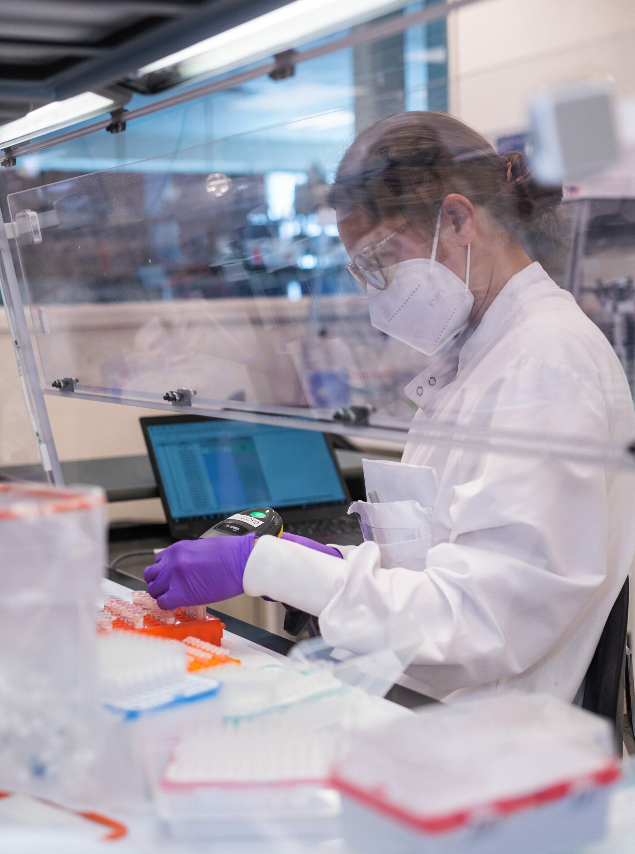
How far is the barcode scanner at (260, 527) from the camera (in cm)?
135.7
